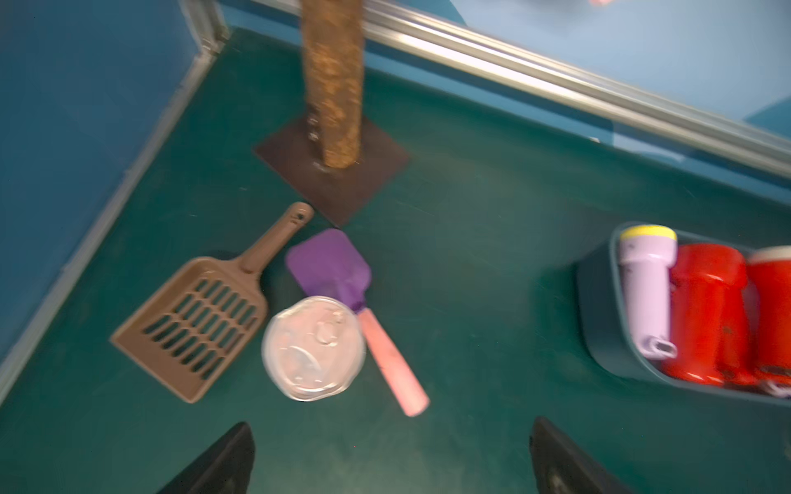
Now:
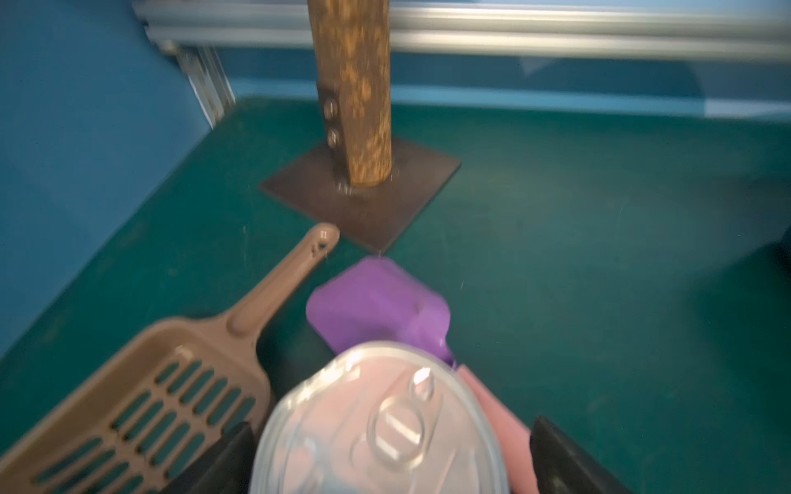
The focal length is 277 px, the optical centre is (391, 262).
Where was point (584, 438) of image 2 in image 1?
[423, 347]
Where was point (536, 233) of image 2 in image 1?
[444, 229]
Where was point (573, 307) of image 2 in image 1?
[446, 281]
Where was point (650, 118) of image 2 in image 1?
[566, 143]
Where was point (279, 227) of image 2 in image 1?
[269, 191]
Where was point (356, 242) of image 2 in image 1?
[323, 215]
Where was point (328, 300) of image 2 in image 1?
[300, 257]
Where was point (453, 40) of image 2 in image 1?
[426, 46]
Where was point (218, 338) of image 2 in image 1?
[234, 272]
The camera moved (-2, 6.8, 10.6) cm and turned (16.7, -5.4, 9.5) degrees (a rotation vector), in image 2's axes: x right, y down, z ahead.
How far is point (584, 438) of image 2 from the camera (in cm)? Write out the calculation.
Same point in image 1: (423, 347)
Lens distortion: small, but non-square pixels can throw off triangulation
Depth ~ 13.8 cm
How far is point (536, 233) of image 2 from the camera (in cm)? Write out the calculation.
Same point in image 1: (444, 229)
Lens distortion: small
Corrected for the turn = (444, 229) rotated by (-16.7, 5.4, -9.5) degrees = (472, 299)
Shift in y = 299 - 233 = 66 px
Pixels from centre = 299 - 262 = 37 px
Depth = (focal length * move down - pixels from centre * move ahead) / shift = (277 * 6.8 - 37 * 10.6) / 66 = (1883.6 - 392.2) / 66 = 1491.4 / 66 = 22.6 cm
